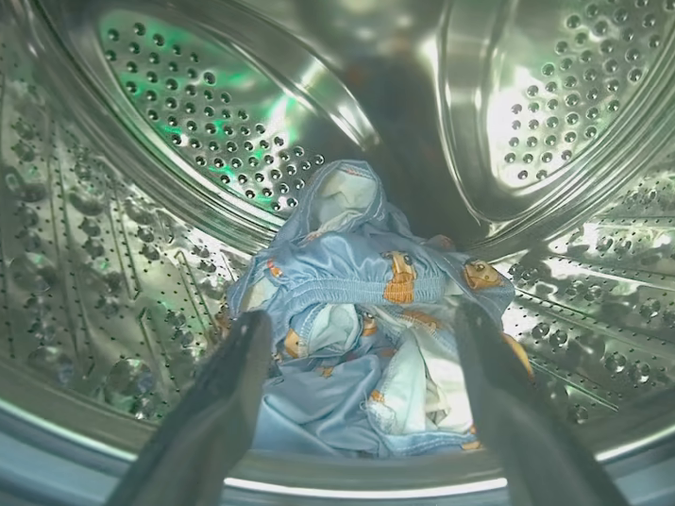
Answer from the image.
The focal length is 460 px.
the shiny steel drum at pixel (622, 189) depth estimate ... 33 cm
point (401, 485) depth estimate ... 20 cm
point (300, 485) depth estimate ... 20 cm
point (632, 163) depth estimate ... 33 cm
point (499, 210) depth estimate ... 40 cm
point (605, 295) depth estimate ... 31 cm
